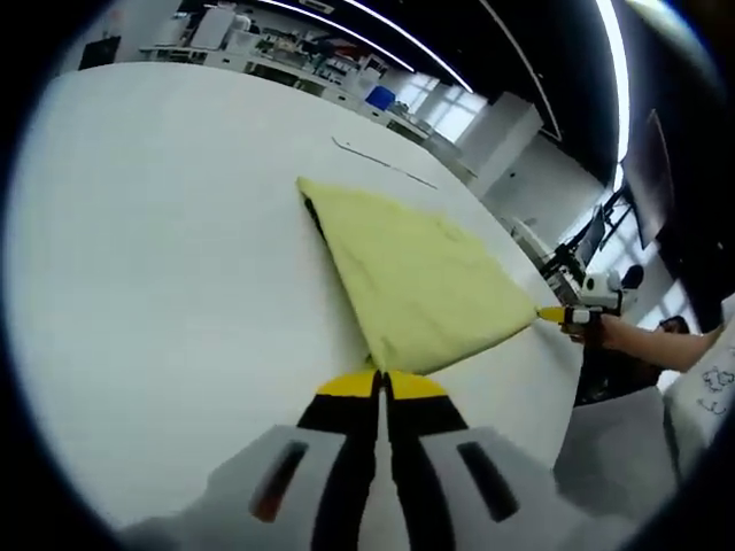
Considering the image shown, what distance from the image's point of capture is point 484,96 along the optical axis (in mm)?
4261

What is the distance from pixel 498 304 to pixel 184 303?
1.110 ft

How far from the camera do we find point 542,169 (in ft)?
13.058

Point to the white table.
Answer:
[149, 253]

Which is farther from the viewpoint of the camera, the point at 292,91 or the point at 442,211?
the point at 292,91

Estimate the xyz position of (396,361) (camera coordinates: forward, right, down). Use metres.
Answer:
(0.148, 0.012, 0.059)

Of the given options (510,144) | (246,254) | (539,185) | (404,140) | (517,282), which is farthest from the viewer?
(539,185)

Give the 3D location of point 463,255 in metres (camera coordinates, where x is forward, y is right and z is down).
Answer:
(0.343, 0.125, -0.020)

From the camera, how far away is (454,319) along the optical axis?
21.3cm

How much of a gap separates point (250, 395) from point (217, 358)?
0.024 metres

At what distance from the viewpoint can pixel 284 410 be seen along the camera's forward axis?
9.6 centimetres

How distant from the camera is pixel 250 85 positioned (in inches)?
18.78

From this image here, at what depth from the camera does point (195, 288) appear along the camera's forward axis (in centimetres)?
10.8

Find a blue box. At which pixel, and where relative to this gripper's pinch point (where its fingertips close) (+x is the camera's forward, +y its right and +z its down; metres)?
(379, 98), offset (2.058, 0.013, -1.923)

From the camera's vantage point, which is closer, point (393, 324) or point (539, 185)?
point (393, 324)

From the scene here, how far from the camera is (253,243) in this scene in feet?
0.507

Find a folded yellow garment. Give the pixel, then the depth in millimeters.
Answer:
(414, 270), 232 millimeters

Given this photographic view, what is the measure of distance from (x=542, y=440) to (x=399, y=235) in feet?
0.969

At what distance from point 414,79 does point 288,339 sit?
308.02 inches

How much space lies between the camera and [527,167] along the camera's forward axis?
13.773ft
